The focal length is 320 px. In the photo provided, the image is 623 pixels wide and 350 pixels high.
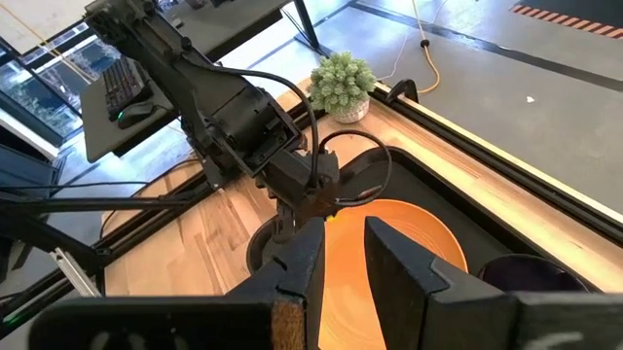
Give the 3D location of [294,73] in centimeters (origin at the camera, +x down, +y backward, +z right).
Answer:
(-85.9, -265.1, -19.3)

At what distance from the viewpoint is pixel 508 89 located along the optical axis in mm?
1775

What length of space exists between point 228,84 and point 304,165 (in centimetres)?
12.4

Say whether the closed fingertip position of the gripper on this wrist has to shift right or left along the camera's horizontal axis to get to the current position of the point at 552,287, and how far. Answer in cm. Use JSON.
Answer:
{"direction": "right", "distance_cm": 20.2}

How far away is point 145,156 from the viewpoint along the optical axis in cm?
255.6

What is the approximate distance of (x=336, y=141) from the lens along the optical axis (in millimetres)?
708

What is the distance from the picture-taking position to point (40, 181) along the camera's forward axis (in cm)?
257.5

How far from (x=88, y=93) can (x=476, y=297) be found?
4.841 feet

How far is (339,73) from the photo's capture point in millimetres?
639

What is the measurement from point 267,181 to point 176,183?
1.643 ft

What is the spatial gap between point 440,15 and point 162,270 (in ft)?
9.023

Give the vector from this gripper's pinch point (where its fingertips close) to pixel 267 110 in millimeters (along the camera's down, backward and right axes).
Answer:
(-91, -241, -66)

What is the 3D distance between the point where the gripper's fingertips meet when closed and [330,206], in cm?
29.5

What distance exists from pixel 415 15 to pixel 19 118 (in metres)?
3.597

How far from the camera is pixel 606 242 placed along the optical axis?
413 millimetres

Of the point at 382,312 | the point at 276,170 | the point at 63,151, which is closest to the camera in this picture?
the point at 382,312

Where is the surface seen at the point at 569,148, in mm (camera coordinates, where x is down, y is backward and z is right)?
(-124, -1428, 1155)

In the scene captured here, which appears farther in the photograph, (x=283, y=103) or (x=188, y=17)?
(x=188, y=17)

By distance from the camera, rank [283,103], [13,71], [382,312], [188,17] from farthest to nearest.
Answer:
[13,71]
[188,17]
[283,103]
[382,312]

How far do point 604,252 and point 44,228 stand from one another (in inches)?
35.63

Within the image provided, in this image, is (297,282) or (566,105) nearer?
(297,282)

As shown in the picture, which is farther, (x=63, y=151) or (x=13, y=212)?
(x=63, y=151)

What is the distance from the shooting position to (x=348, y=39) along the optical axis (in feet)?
9.033

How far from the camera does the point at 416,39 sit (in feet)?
7.922

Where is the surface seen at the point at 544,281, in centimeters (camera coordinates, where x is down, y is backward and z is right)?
(9.8, -28.7, 20.9)

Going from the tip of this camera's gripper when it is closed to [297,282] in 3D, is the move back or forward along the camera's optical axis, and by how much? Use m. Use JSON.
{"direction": "back", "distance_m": 0.047}

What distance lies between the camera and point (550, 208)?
0.464m
